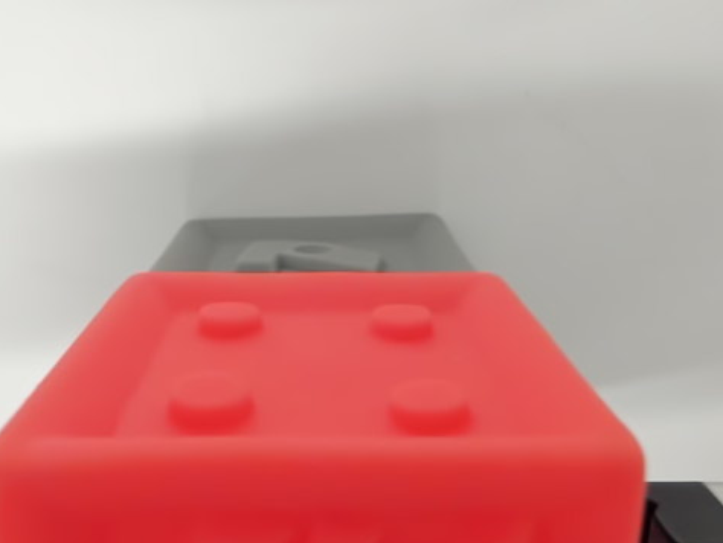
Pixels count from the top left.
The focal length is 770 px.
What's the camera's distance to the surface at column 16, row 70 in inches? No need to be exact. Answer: Approximately 6in.
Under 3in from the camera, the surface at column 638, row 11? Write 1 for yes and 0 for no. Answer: 0
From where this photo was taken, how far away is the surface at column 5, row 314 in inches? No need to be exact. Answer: Approximately 7in.
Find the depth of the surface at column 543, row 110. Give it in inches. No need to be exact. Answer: Approximately 6in.
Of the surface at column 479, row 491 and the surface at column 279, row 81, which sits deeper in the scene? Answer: The surface at column 279, row 81.
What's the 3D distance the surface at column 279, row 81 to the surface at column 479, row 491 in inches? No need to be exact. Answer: Approximately 4in.
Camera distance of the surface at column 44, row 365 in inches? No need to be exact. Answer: Approximately 7in.
